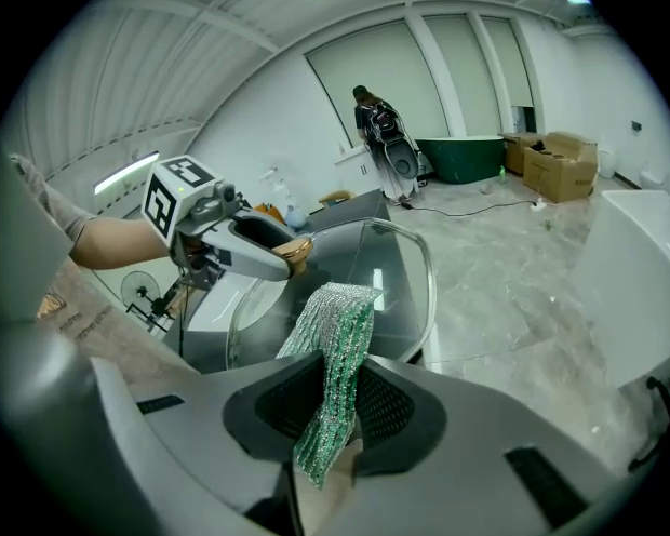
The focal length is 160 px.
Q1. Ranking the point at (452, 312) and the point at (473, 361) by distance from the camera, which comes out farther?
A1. the point at (452, 312)

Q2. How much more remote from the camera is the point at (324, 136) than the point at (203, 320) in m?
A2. about 1.75 meters

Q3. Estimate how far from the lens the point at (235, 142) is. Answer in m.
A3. about 2.27 meters

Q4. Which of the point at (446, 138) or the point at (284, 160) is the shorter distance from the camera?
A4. the point at (446, 138)

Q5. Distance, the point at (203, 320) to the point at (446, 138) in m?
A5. about 2.82 meters

